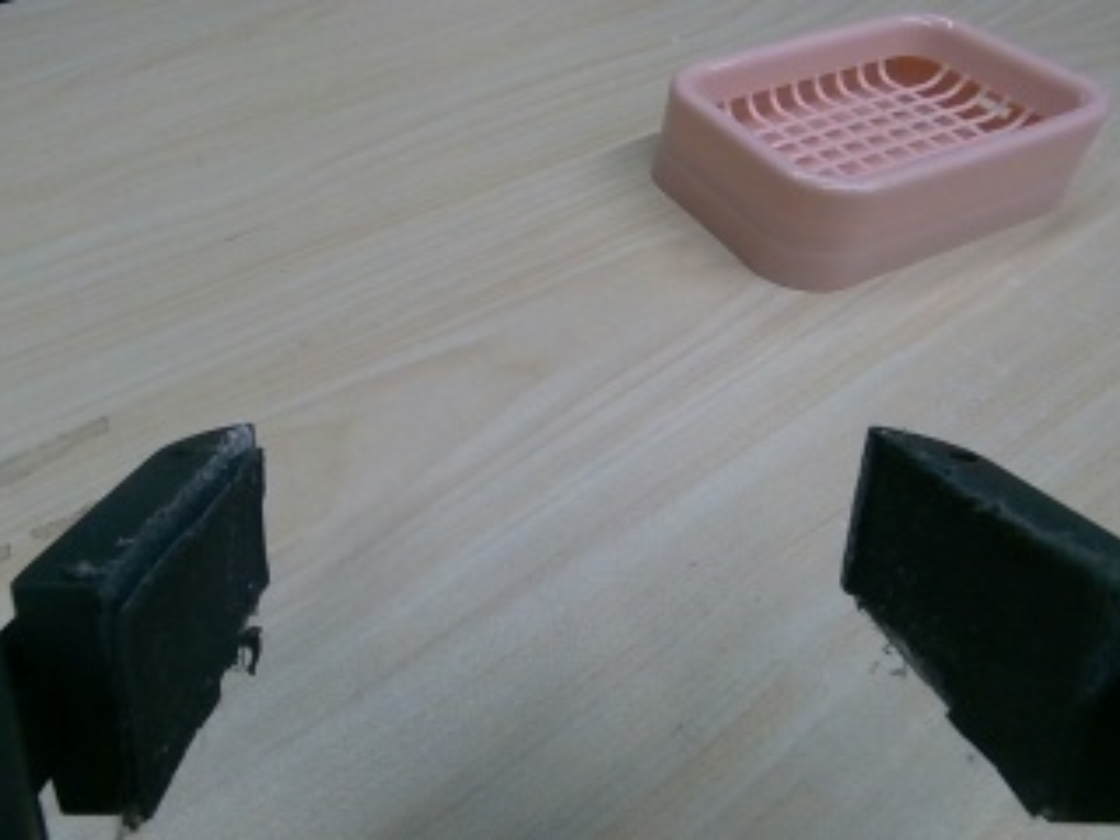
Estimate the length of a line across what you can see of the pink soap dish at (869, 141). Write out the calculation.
True span ≈ 13.1 cm
Opposite edges: (675, 199), (1099, 92)
Apparent span = √((1099 − 675)² + (199 − 92)²) = 437 px
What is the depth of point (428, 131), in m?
0.285
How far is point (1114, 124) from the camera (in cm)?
28.4
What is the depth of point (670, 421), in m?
0.194
